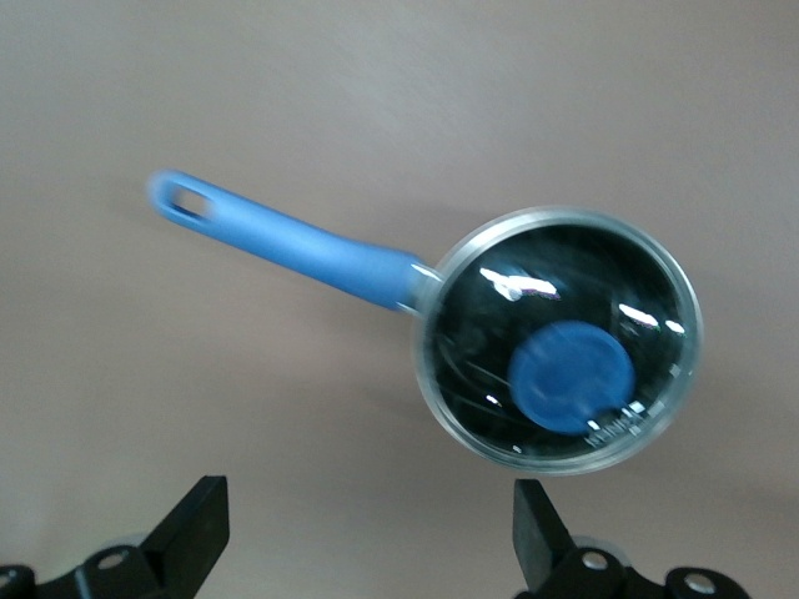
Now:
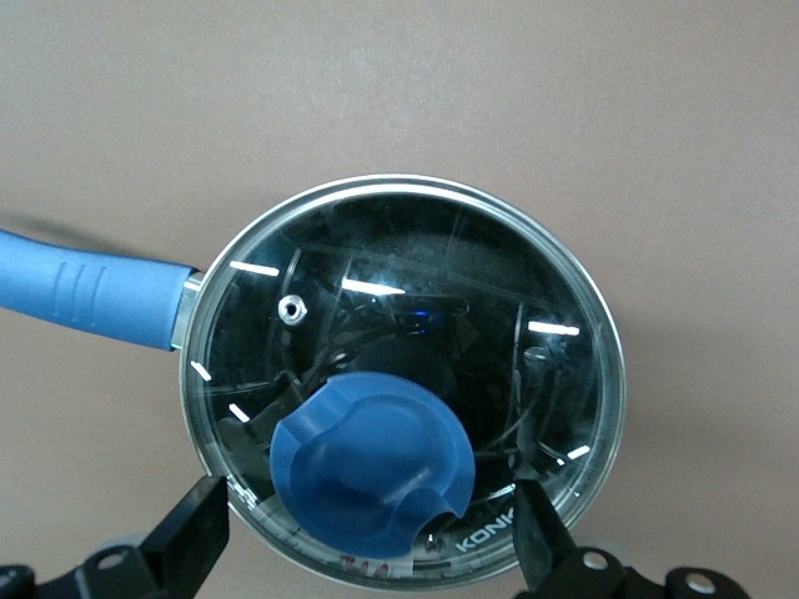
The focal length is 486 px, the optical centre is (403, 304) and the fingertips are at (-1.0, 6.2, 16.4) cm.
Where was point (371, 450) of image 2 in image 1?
[575, 366]
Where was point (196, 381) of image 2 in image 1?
[433, 332]
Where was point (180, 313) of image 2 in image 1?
[413, 286]
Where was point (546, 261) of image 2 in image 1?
[654, 265]
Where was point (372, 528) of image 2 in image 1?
[565, 413]
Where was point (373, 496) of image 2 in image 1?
[570, 394]
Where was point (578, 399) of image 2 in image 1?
[670, 349]
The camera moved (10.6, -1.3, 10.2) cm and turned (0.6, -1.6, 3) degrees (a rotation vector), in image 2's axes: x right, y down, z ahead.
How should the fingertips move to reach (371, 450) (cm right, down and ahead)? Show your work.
Same point in image 1: (575, 366)
Lens distortion: small
Corrected for the turn = (575, 366) rotated by (-0.6, 1.6, -3) degrees = (594, 362)
Parallax in x = 594 - 371 = 223 px
Pixels from centre = 594 - 403 = 191 px
Depth = (focal length × move right - pixels from centre × move ahead) / parallax = (486 × 10.6 - 191 × 10.2) / 223 = (5151.6 - 1948.2) / 223 = 3203.4 / 223 = 14.4 cm
Right of the camera = (x - centre x) × depth / focal length = (371 - 403) × 14.4 / 486 = -0.9 cm
Down from the camera = (y - centre y) × depth / focal length = (450 - 304) × 14.4 / 486 = 4.3 cm
Offset = (right, down, depth) - fingertips = (-0.9, 4.3, 14.4) - (-1.0, 6.2, 16.4) = (0.1, -1.9, -2.0) cm
Between the fingers? no
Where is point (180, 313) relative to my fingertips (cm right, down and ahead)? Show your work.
Same point in image 1: (413, 286)
Lens distortion: small
Corrected for the turn = (413, 286) rotated by (-0.6, 1.6, -3) degrees = (426, 290)
Parallax in x = 426 - 180 = 246 px
Pixels from centre = 426 - 403 = 23 px
Depth = (focal length × move right - pixels from centre × move ahead) / parallax = (486 × 10.6 - 23 × 10.2) / 246 = (5151.6 - 234.6) / 246 = 4917 / 246 = 20.0 cm
Right of the camera = (x - centre x) × depth / focal length = (180 - 403) × 20.0 / 486 = -9.2 cm
Down from the camera = (y - centre y) × depth / focal length = (313 - 304) × 20.0 / 486 = 0.4 cm
Offset = (right, down, depth) - fingertips = (-9.2, 0.4, 20.0) - (-1.0, 6.2, 16.4) = (-8.2, -5.8, 3.6) cm
Between the fingers? no
